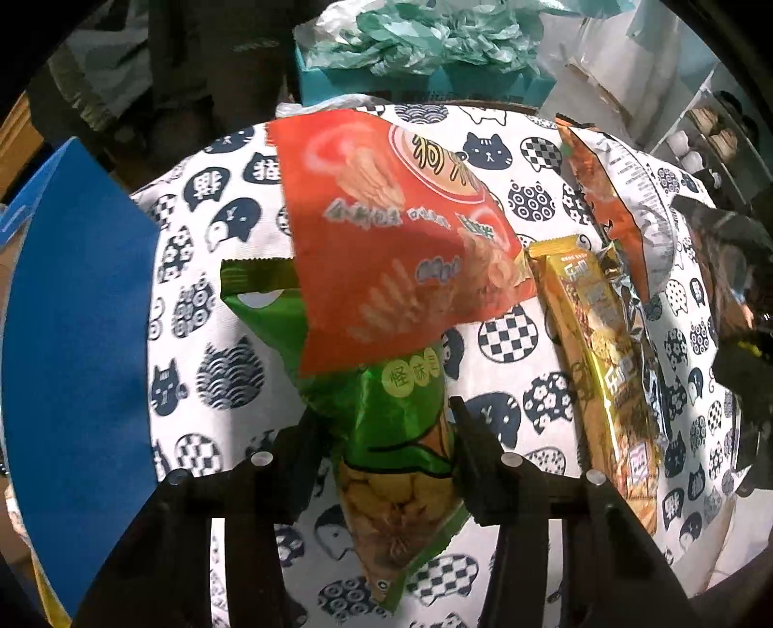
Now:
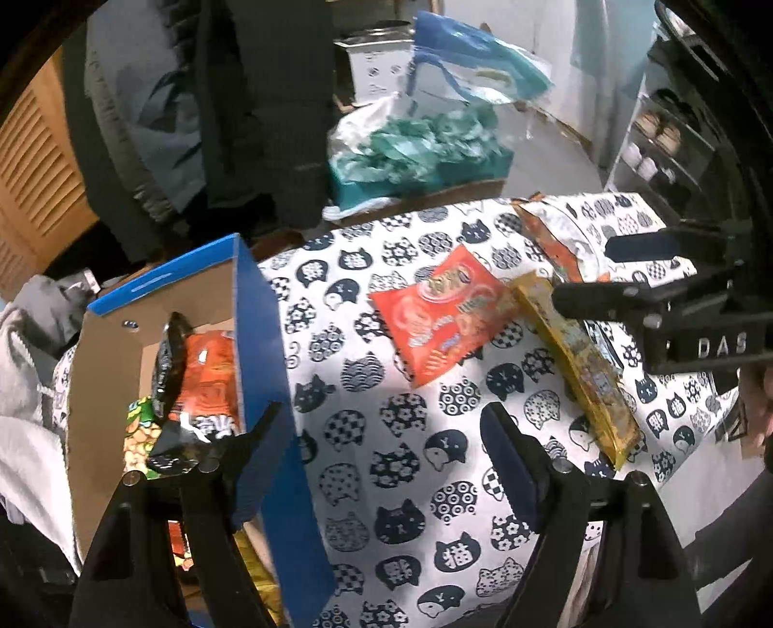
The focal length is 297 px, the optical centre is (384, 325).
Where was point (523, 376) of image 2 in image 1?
[521, 419]
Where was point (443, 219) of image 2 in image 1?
[437, 121]
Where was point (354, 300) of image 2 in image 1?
[245, 236]
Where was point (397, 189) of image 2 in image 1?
[382, 85]
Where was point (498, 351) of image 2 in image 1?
[488, 367]
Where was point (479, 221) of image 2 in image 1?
[496, 137]
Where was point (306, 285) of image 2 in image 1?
[192, 207]
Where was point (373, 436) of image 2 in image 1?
hidden
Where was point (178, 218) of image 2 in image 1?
[120, 125]
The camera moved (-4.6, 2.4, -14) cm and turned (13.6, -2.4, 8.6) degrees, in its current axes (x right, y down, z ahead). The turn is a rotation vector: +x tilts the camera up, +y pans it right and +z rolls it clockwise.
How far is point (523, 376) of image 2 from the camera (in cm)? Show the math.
Same point in image 1: (521, 419)
Lens distortion: too large to triangulate
Estimated depth ≈ 27.0 cm
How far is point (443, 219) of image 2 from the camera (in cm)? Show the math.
Same point in image 1: (437, 121)
Lens distortion: too large to triangulate
Estimated depth ≈ 34.8 cm
